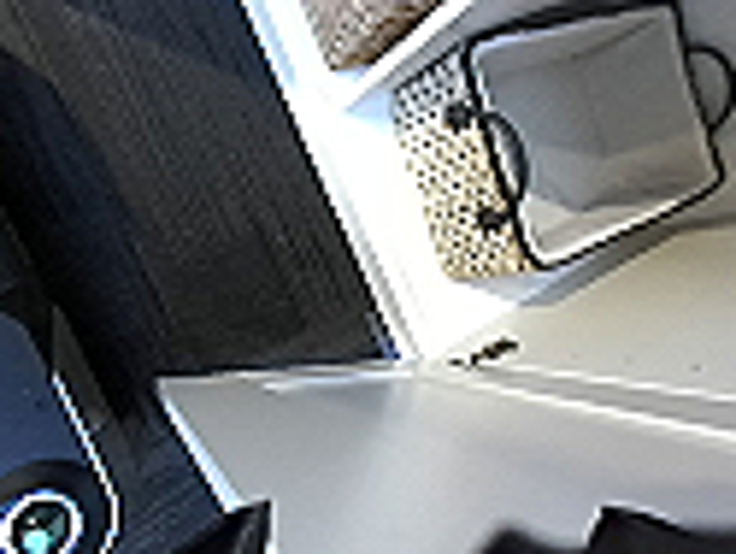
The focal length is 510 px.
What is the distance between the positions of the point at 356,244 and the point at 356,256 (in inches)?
1.09

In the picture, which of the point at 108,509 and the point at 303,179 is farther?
the point at 303,179

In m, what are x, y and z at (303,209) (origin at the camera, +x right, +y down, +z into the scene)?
(-0.098, -0.102, 0.773)

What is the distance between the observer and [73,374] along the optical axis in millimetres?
442

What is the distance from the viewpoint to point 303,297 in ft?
2.526

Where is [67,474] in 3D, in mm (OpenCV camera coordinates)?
(-244, 160, 403)

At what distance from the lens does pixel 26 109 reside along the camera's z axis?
62.7 centimetres

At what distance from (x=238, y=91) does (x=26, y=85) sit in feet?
0.877

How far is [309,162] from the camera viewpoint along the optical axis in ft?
2.551

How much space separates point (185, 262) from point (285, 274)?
0.143m

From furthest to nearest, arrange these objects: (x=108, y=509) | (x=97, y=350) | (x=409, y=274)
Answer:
(x=409, y=274) > (x=97, y=350) > (x=108, y=509)

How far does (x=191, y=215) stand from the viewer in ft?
2.315

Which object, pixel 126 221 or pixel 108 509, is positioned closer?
pixel 108 509

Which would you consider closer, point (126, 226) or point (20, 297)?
point (20, 297)

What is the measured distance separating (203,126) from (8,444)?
1.569 feet

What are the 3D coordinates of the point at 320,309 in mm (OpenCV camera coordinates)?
(-72, 49, 780)

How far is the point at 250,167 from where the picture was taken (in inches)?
29.20

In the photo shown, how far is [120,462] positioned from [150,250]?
31.2 cm

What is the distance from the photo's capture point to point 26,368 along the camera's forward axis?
15.65 inches

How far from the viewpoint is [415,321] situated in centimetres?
76.3

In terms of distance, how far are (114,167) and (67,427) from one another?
0.383 m

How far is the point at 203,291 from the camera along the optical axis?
27.96 inches

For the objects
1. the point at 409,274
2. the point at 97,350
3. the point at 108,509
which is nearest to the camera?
the point at 108,509
